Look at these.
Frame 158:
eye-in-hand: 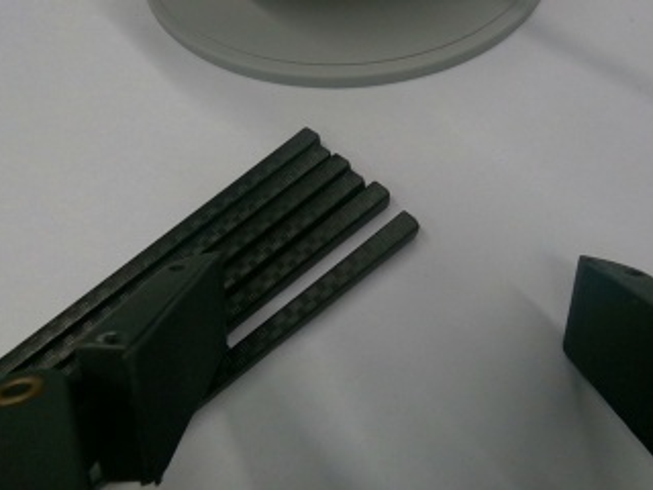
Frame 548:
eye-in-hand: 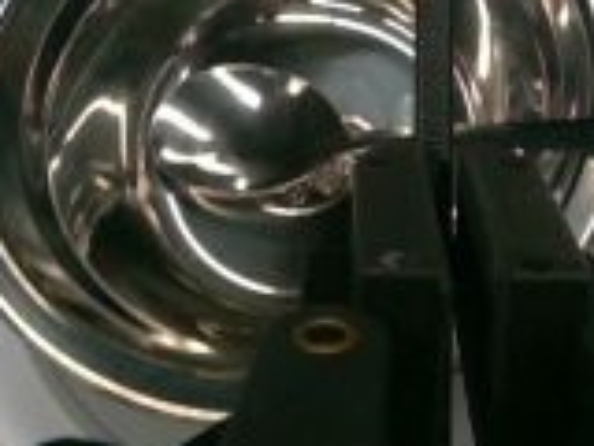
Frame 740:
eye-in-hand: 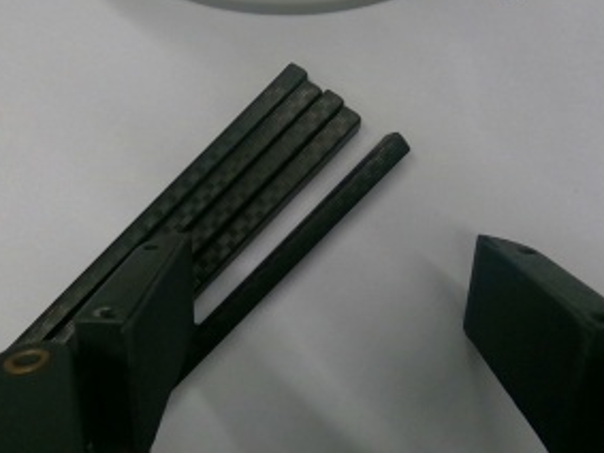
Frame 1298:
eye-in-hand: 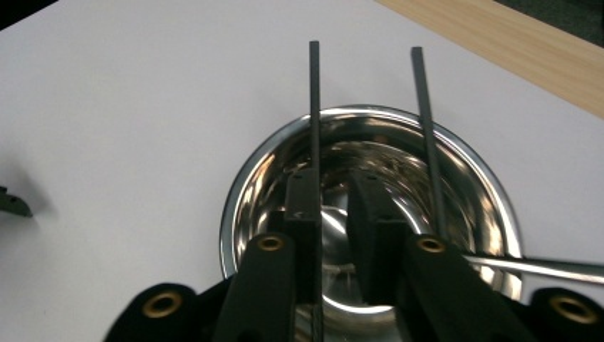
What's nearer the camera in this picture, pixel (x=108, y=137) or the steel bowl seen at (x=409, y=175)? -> The steel bowl seen at (x=409, y=175).
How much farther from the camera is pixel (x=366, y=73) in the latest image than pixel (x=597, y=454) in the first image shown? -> 16.1 cm.
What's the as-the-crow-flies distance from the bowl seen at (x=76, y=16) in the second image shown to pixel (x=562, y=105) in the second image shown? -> Roughly 11.0 cm.
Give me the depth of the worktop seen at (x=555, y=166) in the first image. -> Roughly 12.3 cm.
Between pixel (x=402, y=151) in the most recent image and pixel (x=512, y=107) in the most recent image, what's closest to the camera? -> Pixel (x=402, y=151) in the most recent image.
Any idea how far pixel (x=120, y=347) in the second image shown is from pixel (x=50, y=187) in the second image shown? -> Roughly 4.7 cm.
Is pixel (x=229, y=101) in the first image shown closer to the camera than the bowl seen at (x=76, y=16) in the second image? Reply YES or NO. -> YES.
